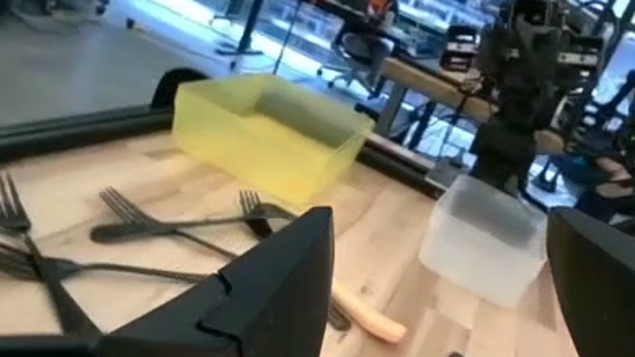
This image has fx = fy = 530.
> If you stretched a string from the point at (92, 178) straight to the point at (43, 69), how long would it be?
109.0 in
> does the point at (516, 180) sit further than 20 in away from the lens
yes
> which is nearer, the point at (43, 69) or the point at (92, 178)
the point at (92, 178)
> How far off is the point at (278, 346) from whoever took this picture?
3.0 in
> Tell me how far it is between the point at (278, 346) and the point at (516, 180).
27.8 in
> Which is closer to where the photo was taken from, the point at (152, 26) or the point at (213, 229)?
the point at (213, 229)
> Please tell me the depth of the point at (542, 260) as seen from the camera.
19.9 in
